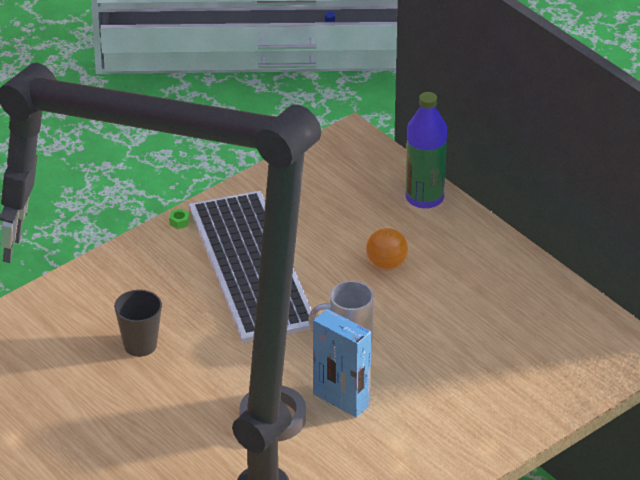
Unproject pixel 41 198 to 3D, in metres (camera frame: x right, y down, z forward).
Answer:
(-0.590, -0.088, 5.868)

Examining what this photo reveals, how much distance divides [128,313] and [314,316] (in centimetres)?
30.7

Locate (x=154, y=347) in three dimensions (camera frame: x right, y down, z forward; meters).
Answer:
(-0.272, 0.177, 4.547)

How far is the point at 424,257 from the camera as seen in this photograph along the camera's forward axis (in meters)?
4.731

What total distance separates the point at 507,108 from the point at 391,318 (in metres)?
0.475

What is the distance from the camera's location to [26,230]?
5.789m

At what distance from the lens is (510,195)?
4951 millimetres

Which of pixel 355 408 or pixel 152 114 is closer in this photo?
pixel 152 114

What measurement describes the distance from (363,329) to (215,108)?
621 millimetres

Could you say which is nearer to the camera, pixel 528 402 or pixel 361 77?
pixel 528 402

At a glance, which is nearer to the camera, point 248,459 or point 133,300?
point 248,459

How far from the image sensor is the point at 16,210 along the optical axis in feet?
13.921

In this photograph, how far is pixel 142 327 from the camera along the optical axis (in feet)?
14.728

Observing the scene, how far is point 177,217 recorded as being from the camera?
15.763 feet

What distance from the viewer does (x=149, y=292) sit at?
453.0 centimetres

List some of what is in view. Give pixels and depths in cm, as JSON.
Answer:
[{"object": "box", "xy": [341, 362], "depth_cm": 438.1}, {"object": "cup", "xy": [138, 321], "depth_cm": 447.7}]

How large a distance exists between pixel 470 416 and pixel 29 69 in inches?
36.11

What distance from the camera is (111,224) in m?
5.804
